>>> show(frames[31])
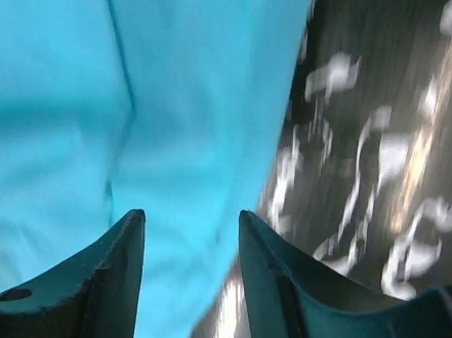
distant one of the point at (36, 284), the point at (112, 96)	The point at (112, 96)
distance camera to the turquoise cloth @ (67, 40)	16.9 cm
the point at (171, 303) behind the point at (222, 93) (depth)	5.6 cm
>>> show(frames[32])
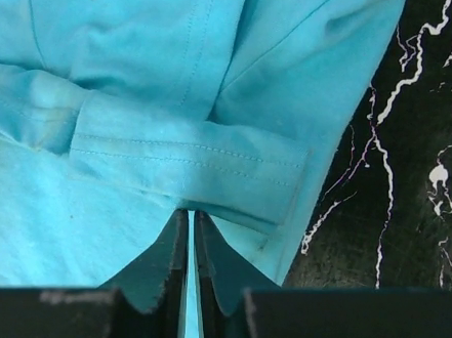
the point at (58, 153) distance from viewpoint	16.7 cm
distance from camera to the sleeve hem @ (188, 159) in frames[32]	14.0 cm
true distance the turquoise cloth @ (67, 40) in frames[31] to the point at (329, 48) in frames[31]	11.3 cm
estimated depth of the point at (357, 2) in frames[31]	16.6 cm
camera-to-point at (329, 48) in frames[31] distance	17.4 cm
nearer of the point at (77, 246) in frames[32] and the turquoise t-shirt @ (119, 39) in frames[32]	The turquoise t-shirt @ (119, 39) in frames[32]
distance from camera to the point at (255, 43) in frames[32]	15.2 cm
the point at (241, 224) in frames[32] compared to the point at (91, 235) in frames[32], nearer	The point at (241, 224) in frames[32]
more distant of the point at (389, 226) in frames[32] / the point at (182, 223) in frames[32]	The point at (389, 226) in frames[32]
